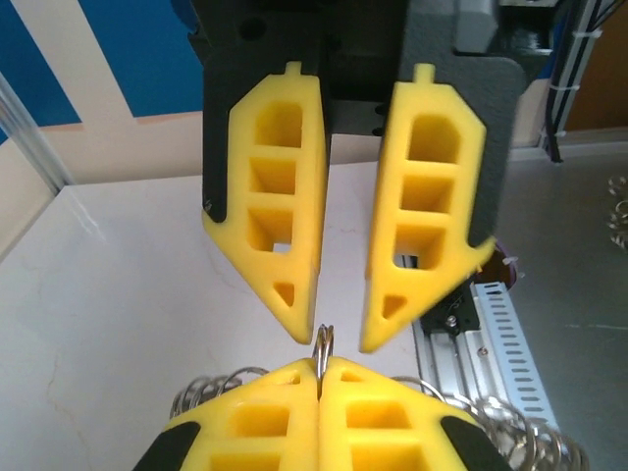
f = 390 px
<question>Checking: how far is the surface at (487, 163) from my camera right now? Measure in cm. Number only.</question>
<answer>8.4</answer>
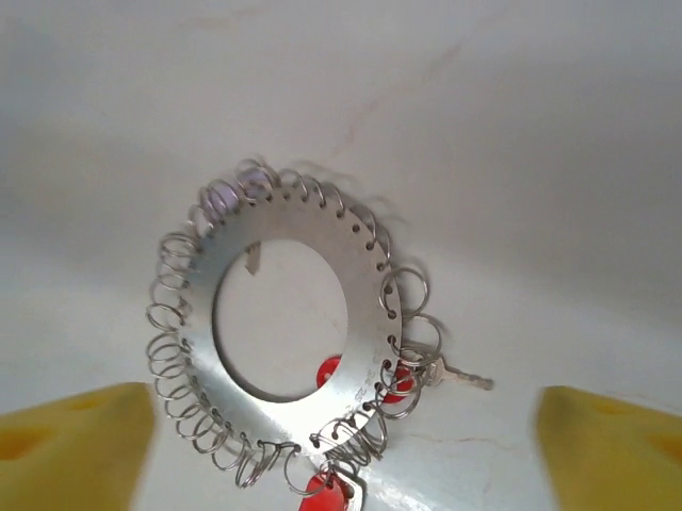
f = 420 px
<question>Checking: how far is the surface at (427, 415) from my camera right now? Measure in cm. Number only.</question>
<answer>18.9</answer>
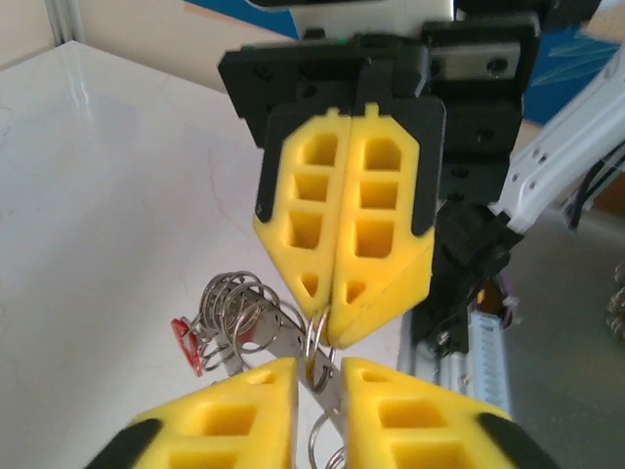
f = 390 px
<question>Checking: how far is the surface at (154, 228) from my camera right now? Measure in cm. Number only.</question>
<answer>47.7</answer>
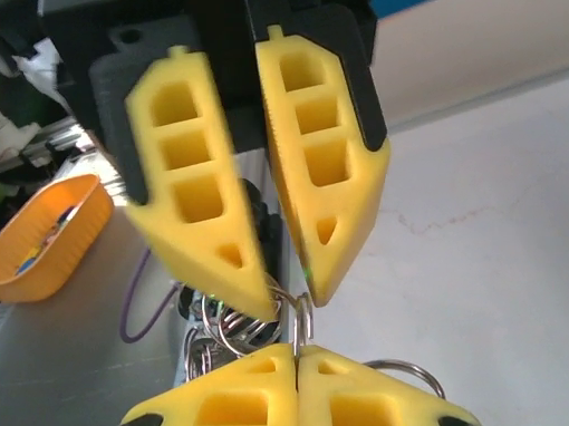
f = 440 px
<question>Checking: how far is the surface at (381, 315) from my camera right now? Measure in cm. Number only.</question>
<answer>42.7</answer>
